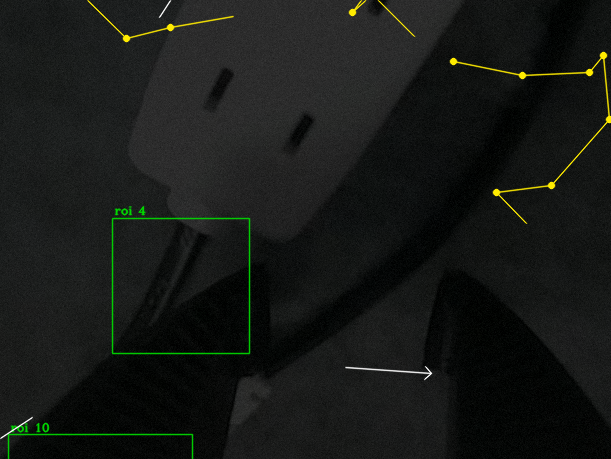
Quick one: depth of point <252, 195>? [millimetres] 96
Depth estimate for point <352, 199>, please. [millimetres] 114
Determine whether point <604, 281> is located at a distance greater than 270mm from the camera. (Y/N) N
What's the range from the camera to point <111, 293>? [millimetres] 125
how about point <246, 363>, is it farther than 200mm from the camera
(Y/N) N
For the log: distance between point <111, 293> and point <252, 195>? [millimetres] 43
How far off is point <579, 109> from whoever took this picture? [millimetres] 105
